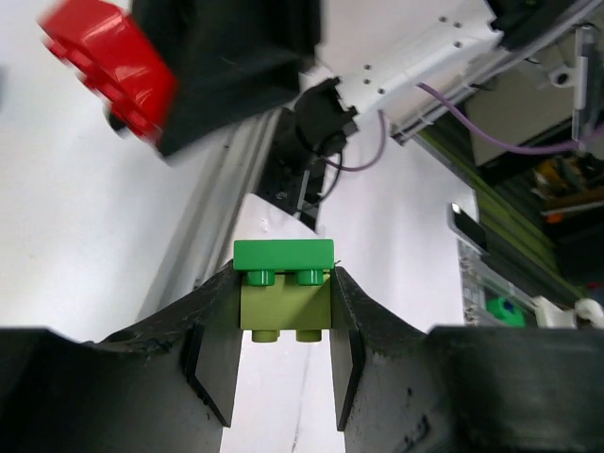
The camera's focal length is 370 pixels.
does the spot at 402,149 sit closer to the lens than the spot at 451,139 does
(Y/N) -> Y
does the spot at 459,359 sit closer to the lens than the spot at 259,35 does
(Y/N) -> Y
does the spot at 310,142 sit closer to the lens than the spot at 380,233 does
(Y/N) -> Y
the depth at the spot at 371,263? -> 62.6 centimetres
